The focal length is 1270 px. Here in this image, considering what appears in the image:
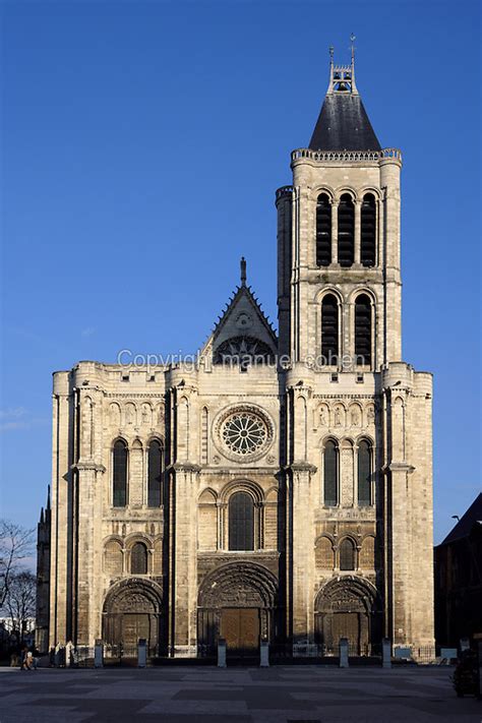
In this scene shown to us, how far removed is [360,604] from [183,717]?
36.4 m

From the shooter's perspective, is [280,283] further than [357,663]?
Yes

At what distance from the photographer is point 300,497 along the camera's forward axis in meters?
59.6

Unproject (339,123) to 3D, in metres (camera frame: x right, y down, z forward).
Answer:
(5.32, -12.90, 68.81)

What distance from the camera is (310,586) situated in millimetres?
59469

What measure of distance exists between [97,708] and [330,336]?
133 ft

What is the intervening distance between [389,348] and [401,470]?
7.24 metres

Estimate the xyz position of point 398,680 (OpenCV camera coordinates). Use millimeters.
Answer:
(4931, 10023, 39844)

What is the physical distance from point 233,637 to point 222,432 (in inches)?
383

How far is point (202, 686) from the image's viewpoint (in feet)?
116

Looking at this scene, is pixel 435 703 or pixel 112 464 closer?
pixel 435 703

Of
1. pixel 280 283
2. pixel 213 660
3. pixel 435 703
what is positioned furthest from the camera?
pixel 280 283

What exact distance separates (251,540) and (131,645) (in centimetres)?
746

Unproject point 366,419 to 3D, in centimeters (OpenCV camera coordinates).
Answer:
(609, 281, 6153)

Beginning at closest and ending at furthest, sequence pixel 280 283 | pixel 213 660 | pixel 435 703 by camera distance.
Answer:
pixel 435 703 → pixel 213 660 → pixel 280 283

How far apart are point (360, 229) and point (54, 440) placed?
19.1 m

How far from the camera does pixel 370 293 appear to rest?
6500cm

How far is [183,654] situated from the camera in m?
58.1

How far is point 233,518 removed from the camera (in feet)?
200

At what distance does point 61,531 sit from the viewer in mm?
60469

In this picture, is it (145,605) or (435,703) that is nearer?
(435,703)

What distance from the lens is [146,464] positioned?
61062 millimetres

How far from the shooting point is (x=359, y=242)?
215 ft
